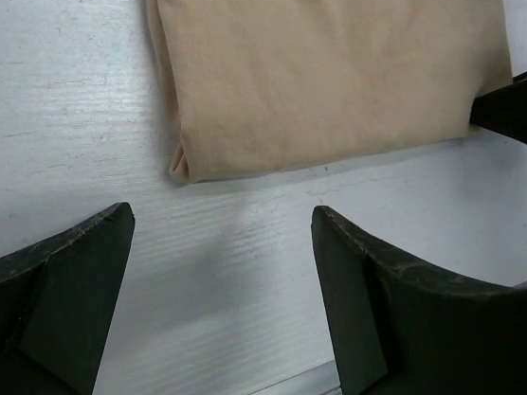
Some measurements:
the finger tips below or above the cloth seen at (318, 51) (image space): below
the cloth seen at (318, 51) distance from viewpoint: 17.6 cm
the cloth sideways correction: 4.5 cm to the right
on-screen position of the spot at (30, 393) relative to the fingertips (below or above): below
